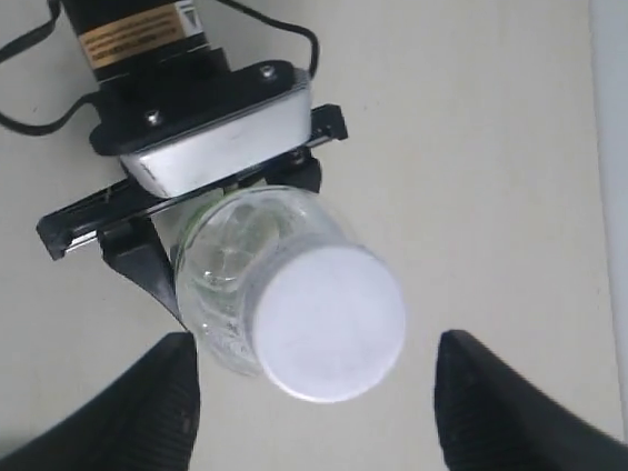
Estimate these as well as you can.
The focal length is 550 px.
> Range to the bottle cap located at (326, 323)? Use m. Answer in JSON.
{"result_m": 0.130}
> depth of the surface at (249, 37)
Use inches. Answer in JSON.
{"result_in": 14.7}
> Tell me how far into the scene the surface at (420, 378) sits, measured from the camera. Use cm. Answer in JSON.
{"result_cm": 39.3}
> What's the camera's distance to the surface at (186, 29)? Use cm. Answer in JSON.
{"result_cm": 24.7}
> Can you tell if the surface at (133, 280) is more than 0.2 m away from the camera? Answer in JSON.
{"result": true}
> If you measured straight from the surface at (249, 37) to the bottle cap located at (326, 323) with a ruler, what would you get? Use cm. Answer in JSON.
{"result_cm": 29.4}
